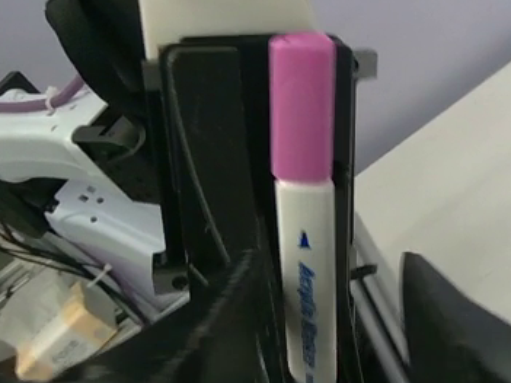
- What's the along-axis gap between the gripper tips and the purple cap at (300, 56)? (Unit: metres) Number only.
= 0.011
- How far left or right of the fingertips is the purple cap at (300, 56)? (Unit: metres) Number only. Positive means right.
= -0.005
